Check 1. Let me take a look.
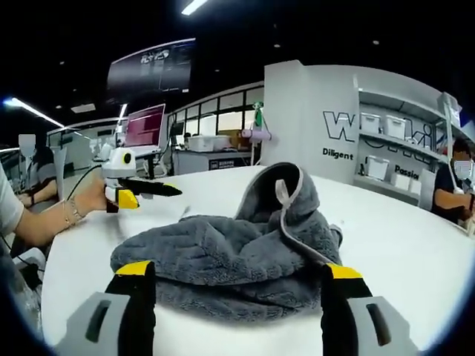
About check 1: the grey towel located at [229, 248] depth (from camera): 16.0 cm
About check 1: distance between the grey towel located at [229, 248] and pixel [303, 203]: 12.8 cm
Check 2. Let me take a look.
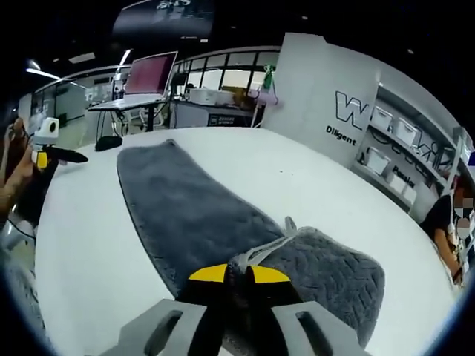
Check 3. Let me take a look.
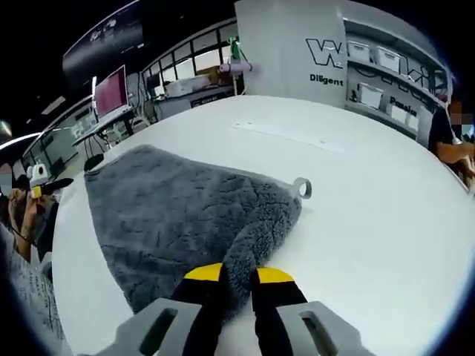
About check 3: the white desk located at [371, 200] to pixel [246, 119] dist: 41.7 cm
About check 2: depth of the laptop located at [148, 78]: 51.0 cm
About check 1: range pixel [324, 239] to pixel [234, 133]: 287.7 cm
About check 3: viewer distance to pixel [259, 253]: 10.5 cm
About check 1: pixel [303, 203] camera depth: 21.9 cm
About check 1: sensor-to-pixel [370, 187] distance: 177.0 cm
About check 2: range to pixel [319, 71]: 171.7 cm
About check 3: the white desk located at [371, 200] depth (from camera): 16.9 cm
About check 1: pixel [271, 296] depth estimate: 12.6 cm
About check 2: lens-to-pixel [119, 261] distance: 13.0 cm
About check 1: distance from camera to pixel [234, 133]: 279.8 cm
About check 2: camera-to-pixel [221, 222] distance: 21.4 cm
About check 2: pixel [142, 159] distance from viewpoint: 29.9 cm
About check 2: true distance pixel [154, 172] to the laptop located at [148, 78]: 61.4 cm
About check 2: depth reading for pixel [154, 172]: 27.7 cm
